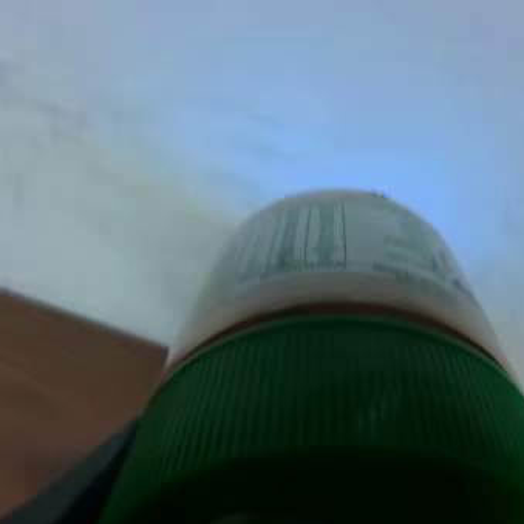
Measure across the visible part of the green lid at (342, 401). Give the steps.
Actual size: about 2.6 cm
Edge pixels: (342, 316), (342, 523)
Size in the image = 523 - 316 = 207 px
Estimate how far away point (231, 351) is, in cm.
6.8
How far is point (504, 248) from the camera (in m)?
0.27
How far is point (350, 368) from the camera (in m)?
0.06
